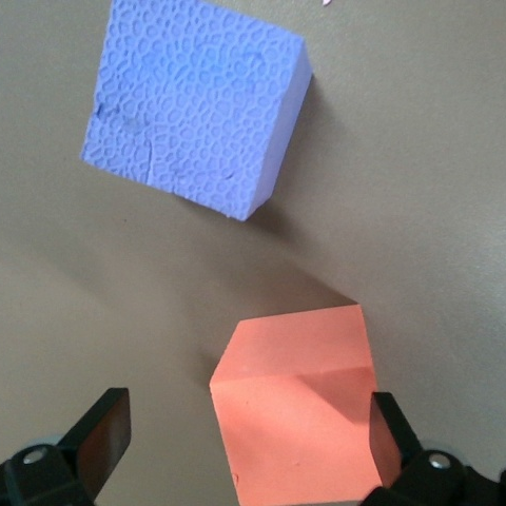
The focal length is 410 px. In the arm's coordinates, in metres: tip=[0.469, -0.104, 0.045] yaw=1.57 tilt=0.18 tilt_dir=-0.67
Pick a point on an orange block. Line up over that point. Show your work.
Orange block: pixel (299, 412)
Spot straight below the gripper: (250, 412)
Gap right in the picture ~ 0.020 m
Gap up in the picture ~ 0.004 m
Picture right, in the arm's axes = (cos(yaw), sin(yaw)) = (cos(1.57), sin(1.57)) = (0.001, 1.000)
Picture up, in the arm's axes = (-sin(yaw), cos(yaw)) = (-1.000, 0.001)
Move = gap right * picture right + gap up * picture up = 0.020 * (0.001, 1.000) + 0.004 * (-1.000, 0.001) = (-0.004, 0.020) m
Goal = tip + move = (0.469, -0.104) + (-0.004, 0.020) = (0.465, -0.084) m
Distance to move = sqrt((-0.004)**2 + 0.020**2) = 0.02040 m
Lined up to begin with (within 0.02 m)? 0.02040 >= 0.02, so no
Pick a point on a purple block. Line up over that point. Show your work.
Purple block: pixel (193, 104)
Spot straight below the gripper: (250, 412)
Gap right in the picture ~ -0.012 m
Gap up in the picture ~ 0.116 m
Picture right, in the arm's axes = (cos(yaw), sin(yaw)) = (cos(1.57), sin(1.57)) = (0.001, 1.000)
Picture up, in the arm's axes = (-sin(yaw), cos(yaw)) = (-1.000, 0.001)
Move = gap right * picture right + gap up * picture up = -0.012 * (0.001, 1.000) + 0.116 * (-1.000, 0.001) = (-0.116, -0.012) m
Goal = tip + move = (0.469, -0.104) + (-0.116, -0.012) = (0.353, -0.116) m
Distance to move = sqrt((-0.116)**2 + (-0.012)**2) = 0.117 m
Lined up to begin with (within 0.02 m)? 0.117 >= 0.02, so no
